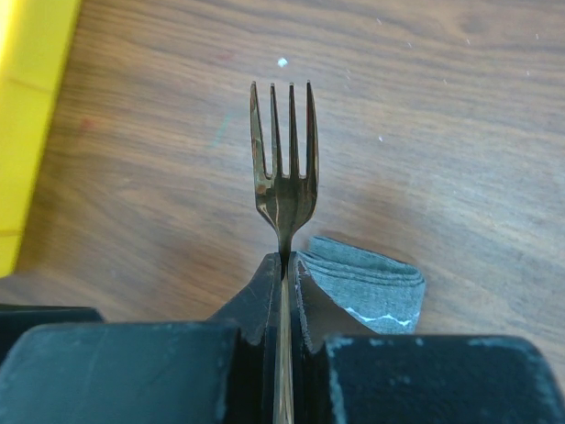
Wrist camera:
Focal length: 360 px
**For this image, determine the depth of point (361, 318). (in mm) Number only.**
210

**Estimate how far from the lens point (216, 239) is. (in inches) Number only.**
10.8

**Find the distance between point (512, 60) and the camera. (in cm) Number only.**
21.6

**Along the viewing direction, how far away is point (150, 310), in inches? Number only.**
11.5

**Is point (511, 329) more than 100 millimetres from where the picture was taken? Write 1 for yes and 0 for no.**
1

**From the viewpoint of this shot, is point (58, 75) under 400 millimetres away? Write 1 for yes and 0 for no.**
1

